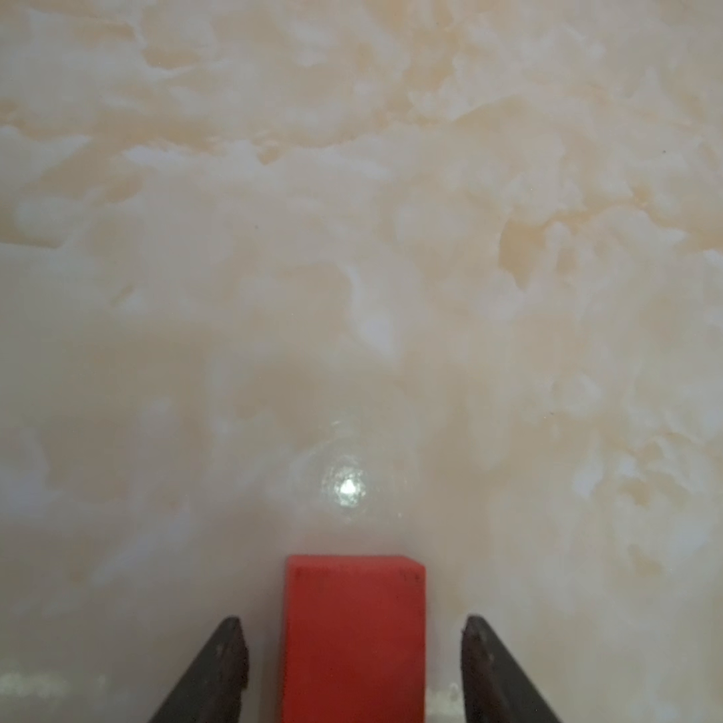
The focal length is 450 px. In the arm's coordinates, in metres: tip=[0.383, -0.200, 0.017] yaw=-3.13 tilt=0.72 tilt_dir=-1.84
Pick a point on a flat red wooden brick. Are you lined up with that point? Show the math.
Flat red wooden brick: at (354, 693)
Spot straight below the gripper: (355, 644)
Error right in the picture ≈ -0.004 m
Error up in the picture ≈ -0.004 m
Picture right, in the arm's axes = (cos(yaw), sin(yaw)) = (cos(-3.13), sin(-3.13)) = (-1.000, -0.012)
Picture up, in the arm's axes = (-sin(yaw), cos(yaw)) = (0.012, -1.000)
Move = error right × picture right + error up × picture up = -0.004 × (-1.000, -0.012) + (-0.004) × (0.012, -1.000) = (0.004, 0.004) m
New position = tip + move = (0.383, -0.200) + (0.004, 0.004) = (0.387, -0.196) m
Distance to move = √(0.004² + 0.004²) = 0.006 m
Lined up (within 0.02 m)? 0.006 < 0.02, so yes
